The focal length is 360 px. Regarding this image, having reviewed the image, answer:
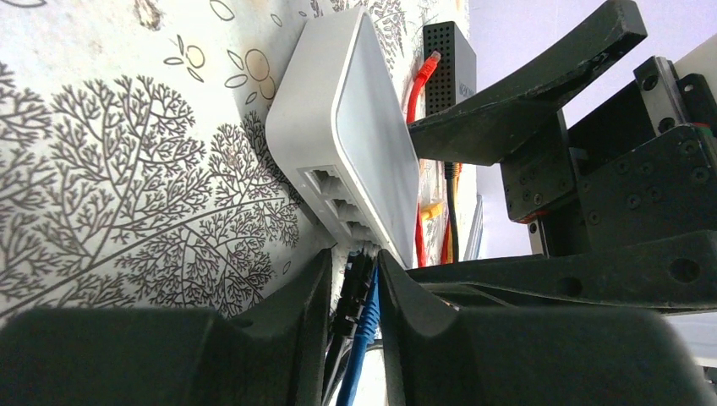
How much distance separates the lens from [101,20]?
70 mm

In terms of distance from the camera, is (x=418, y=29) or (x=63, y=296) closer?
(x=63, y=296)

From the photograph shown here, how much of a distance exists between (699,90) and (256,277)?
6.74 inches

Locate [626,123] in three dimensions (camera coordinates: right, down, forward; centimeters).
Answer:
(12.0, -3.7, 16.2)

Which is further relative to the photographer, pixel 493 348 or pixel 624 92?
pixel 624 92

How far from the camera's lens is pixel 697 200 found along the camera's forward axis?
0.118m

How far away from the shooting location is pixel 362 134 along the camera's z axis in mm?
122

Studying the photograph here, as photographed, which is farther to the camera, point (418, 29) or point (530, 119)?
point (418, 29)

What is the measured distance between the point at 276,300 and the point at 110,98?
0.185 ft

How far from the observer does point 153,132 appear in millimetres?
81

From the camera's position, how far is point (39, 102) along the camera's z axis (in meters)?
0.061

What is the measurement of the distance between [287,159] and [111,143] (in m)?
0.047

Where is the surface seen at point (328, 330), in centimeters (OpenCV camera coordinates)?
(-1.2, 4.5, 13.1)

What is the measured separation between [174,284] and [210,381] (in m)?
0.059

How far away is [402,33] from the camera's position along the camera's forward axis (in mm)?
247

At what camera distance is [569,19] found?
0.564 m

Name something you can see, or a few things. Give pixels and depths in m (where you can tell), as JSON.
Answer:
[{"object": "black vented box", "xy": [448, 59], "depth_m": 0.297}, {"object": "blue cable", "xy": [359, 364]}, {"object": "plug", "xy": [362, 283], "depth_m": 0.144}]

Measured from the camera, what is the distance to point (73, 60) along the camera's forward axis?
66mm
